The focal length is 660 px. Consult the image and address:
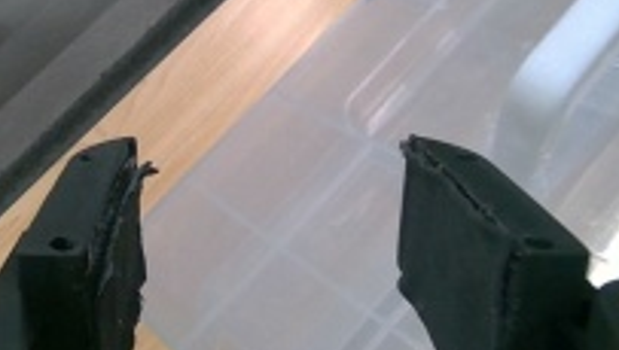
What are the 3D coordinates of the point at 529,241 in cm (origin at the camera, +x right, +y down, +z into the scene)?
(2.3, 0.7, 7.7)

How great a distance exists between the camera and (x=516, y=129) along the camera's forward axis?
0.167 metres

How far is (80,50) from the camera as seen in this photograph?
1579mm

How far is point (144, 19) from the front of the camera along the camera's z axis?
5.180ft

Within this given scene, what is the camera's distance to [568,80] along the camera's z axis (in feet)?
0.525

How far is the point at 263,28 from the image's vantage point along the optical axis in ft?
1.782

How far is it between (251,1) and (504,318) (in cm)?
52.4

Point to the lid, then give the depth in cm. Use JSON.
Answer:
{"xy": [538, 62], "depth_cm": 16.1}

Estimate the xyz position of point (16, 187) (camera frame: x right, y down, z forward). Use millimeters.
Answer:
(-636, 28, 1364)

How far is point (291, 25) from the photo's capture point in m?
0.539

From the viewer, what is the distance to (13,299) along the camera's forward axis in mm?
66

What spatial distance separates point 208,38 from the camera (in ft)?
1.821
